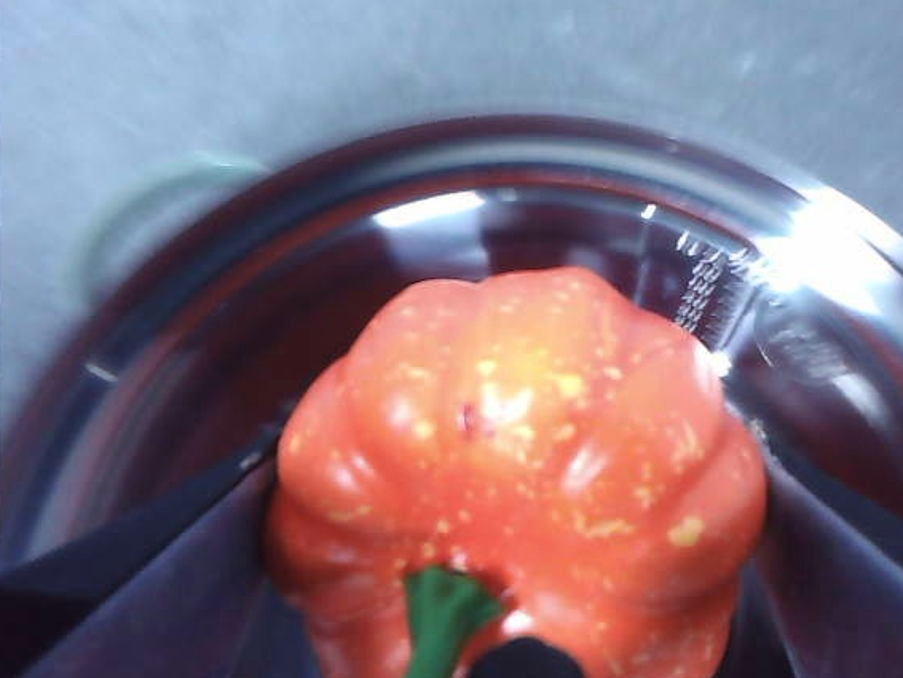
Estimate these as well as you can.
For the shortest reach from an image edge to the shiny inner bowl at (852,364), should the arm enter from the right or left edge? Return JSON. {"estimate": "right"}
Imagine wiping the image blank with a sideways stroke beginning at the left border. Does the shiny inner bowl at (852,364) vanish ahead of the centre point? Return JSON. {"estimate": "no"}
